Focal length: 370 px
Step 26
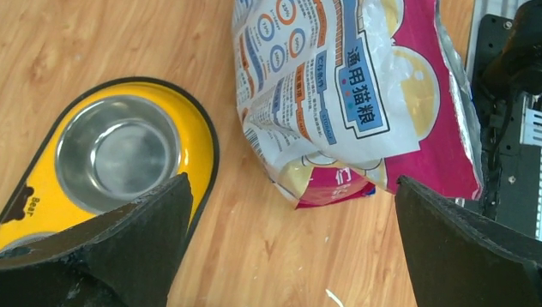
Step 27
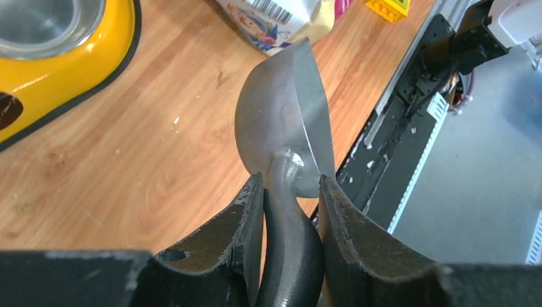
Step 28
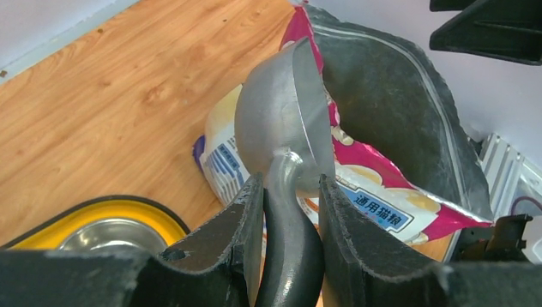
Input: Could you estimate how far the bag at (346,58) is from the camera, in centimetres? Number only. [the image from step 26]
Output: 24.2
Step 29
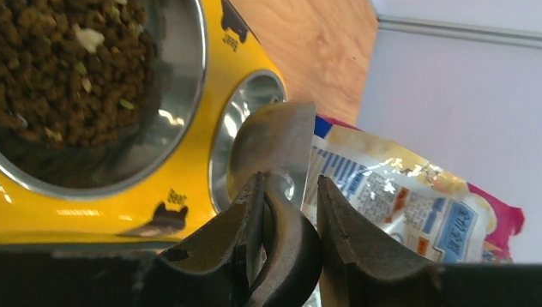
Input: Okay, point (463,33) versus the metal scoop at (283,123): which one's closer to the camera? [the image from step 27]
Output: metal scoop at (283,123)
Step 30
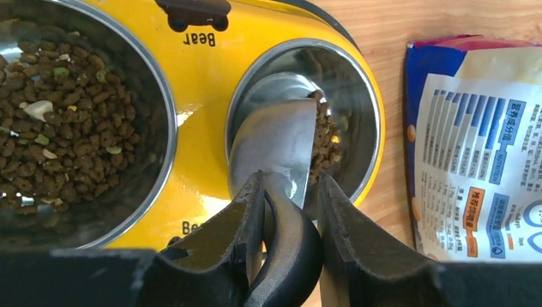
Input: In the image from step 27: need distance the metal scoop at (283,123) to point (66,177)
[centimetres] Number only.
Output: 29.7
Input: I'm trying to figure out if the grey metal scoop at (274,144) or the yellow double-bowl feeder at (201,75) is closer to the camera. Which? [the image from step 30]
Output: grey metal scoop
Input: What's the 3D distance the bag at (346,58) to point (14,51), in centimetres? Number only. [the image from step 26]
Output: 47.2
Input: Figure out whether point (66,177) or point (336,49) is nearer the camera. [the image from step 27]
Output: point (66,177)
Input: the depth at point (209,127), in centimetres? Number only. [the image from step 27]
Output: 44.5
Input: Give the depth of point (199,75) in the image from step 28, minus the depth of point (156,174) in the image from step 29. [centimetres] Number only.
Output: 41.0
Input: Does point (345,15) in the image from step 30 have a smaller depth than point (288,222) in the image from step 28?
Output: no
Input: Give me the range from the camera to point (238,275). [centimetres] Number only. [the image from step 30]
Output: 6.8
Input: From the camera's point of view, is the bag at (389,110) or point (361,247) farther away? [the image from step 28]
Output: bag at (389,110)
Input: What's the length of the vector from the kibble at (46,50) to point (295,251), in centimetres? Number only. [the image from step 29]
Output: 15.7
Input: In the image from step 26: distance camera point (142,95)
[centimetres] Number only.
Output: 44.3
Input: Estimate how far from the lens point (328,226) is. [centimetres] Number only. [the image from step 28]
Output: 10.3
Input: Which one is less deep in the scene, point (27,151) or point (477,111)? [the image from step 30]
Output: point (27,151)
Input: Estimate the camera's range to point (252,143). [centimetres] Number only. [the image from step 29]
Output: 18.7
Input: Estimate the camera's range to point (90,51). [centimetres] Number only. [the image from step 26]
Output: 50.1
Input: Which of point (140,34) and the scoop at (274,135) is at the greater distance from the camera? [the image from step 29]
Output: point (140,34)
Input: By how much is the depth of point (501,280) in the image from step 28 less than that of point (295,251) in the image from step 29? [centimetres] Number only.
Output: 7.0
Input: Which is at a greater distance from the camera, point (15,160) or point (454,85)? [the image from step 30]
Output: point (454,85)
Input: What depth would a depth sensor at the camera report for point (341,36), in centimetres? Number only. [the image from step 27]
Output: 54.5
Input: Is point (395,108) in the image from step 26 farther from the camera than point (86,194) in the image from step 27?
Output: no
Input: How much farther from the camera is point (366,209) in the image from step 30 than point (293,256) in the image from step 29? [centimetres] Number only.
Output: 27.0
